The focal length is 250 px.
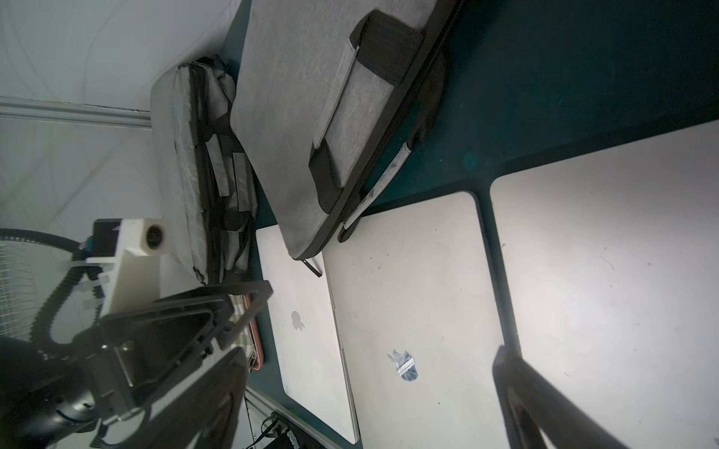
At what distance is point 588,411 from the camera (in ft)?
0.546

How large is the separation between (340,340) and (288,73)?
1.083 feet

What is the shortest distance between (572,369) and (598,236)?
0.086 m

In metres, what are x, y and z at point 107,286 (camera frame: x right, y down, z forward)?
(-0.200, 0.049, 0.196)

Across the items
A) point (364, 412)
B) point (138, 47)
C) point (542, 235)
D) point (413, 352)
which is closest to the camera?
point (542, 235)

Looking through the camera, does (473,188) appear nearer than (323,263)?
Yes

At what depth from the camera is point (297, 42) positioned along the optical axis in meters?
0.288

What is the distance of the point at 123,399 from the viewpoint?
168 mm

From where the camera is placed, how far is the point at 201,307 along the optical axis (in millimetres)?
190

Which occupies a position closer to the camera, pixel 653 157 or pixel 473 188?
pixel 653 157

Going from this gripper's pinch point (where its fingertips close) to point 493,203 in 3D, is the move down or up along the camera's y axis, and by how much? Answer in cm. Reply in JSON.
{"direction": "up", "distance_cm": 6.2}

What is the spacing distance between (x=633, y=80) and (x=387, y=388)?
32.2 cm

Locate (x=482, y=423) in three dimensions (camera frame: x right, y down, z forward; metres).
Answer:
(0.101, 0.163, 0.215)

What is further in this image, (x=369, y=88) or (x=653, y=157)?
(x=369, y=88)

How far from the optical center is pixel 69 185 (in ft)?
1.865

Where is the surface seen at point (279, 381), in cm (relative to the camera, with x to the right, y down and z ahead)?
(-17.9, 31.6, 52.8)

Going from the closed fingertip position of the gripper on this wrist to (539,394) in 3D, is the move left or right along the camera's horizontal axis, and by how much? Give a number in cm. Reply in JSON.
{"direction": "right", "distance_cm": 4.5}

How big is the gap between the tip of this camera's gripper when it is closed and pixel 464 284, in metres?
0.141

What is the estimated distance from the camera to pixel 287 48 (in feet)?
0.989

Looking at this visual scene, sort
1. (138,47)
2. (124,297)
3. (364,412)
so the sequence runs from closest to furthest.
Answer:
(124,297), (364,412), (138,47)

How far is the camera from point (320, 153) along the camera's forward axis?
0.276 metres

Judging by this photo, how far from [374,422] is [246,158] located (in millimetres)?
442

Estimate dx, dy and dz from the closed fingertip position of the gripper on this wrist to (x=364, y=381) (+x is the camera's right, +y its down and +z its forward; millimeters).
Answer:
(0, 141, 224)

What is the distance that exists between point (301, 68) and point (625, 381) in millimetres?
367

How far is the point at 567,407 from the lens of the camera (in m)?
0.062

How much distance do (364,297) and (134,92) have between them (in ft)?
2.331

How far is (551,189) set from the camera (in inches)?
6.56
